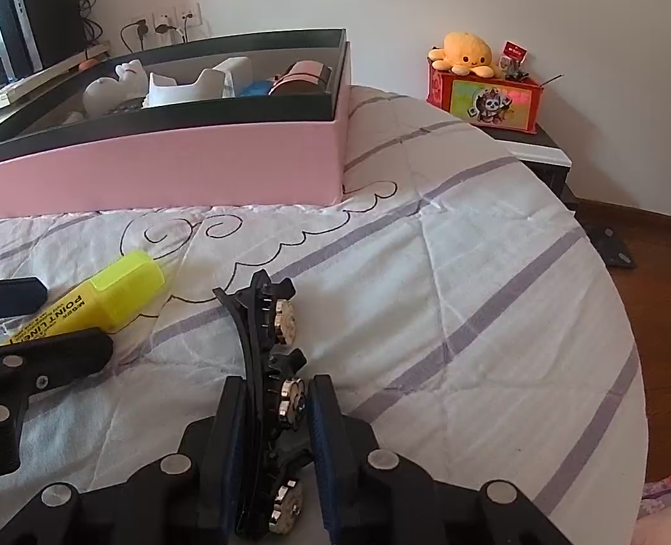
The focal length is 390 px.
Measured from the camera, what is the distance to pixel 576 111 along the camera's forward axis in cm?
118.1

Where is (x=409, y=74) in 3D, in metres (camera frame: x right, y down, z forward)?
(0.265, -0.651, 1.179)

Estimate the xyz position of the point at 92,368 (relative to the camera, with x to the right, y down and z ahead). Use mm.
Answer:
(-86, 34, 119)

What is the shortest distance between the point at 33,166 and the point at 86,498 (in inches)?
8.55

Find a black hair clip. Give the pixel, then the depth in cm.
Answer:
(273,365), 11.5 cm

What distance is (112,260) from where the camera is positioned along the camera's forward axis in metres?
0.170

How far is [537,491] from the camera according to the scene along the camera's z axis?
0.294ft

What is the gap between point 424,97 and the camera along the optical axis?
1.229 metres

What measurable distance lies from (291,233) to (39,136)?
16.4 cm

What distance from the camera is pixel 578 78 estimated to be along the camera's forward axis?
109.5 centimetres

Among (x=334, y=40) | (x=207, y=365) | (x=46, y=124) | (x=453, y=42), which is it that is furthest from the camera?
(x=453, y=42)

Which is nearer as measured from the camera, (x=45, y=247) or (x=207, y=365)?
(x=207, y=365)

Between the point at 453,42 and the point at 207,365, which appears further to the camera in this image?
the point at 453,42

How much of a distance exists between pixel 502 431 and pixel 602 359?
0.184ft

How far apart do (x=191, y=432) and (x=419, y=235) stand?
0.126 meters

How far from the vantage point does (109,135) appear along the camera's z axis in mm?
175

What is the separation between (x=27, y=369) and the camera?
0.303 ft

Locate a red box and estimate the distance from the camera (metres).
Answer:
(484, 100), 1.012 metres

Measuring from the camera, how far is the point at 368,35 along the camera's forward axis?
3.590 ft

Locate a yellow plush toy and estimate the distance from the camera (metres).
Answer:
(467, 52), 0.934 metres
